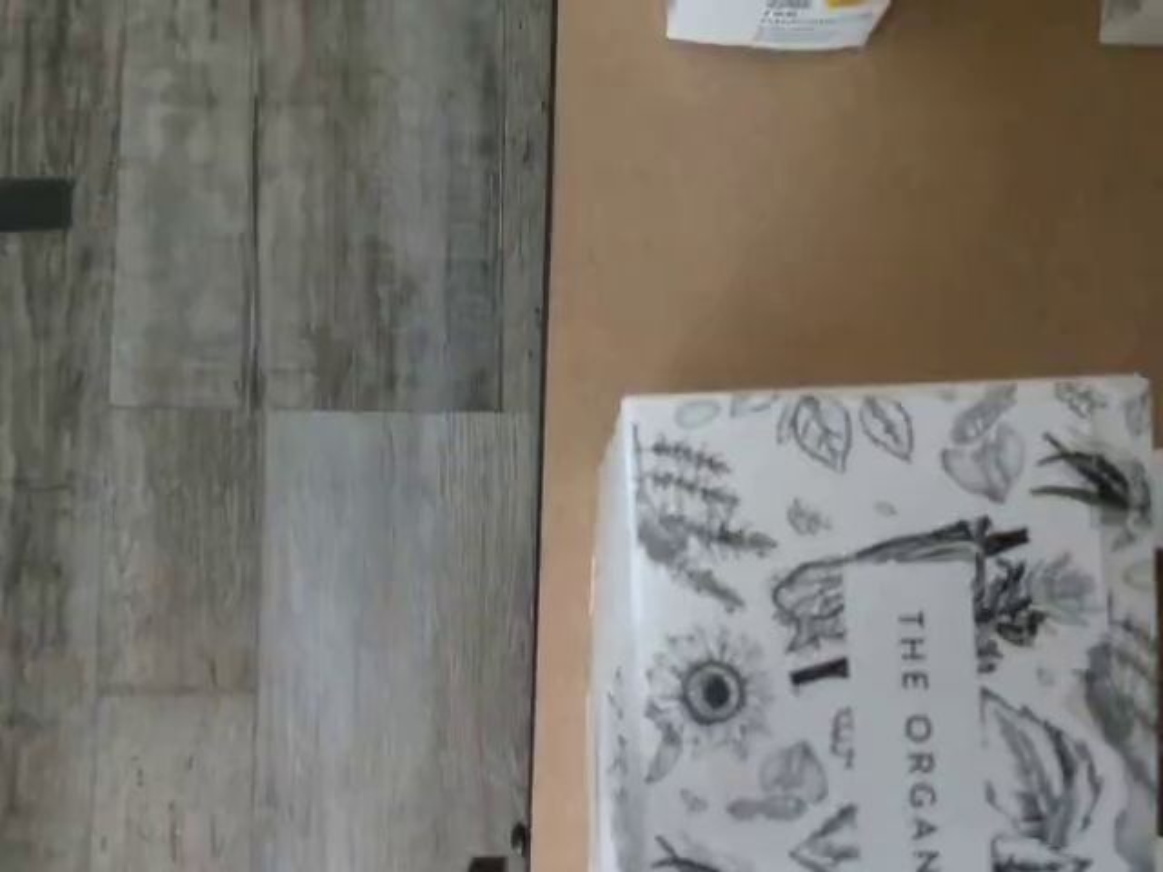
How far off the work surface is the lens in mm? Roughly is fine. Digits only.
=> 312
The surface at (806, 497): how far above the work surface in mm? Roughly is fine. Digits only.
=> 183
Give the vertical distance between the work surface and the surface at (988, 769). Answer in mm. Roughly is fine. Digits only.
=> 186
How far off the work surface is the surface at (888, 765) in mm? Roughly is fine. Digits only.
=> 186
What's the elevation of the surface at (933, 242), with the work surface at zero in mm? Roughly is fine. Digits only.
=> 0
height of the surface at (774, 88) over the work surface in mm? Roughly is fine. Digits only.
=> 0
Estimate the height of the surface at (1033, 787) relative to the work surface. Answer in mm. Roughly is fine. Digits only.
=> 187
